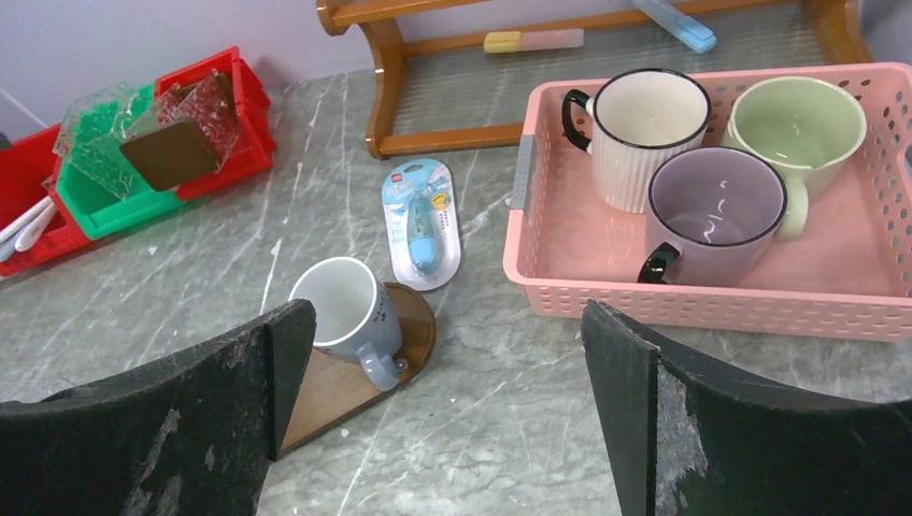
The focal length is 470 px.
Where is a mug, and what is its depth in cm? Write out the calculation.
Location: (647, 110)
Endpoints: (593, 166), (673, 71)
Apparent size = √((673 - 593)² + (166 - 71)²) = 124 px
Actual size ≈ 9.9 cm
Distance from the camera = focal length × actual size / apparent size = 470 × 9.9 / 124 = 37.5 cm
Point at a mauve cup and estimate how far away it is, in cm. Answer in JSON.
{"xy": [716, 188], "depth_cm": 36.9}
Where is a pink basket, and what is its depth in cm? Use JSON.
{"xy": [809, 303], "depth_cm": 29.0}
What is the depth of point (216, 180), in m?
0.550
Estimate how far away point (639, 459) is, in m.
0.101
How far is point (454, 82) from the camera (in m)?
0.583
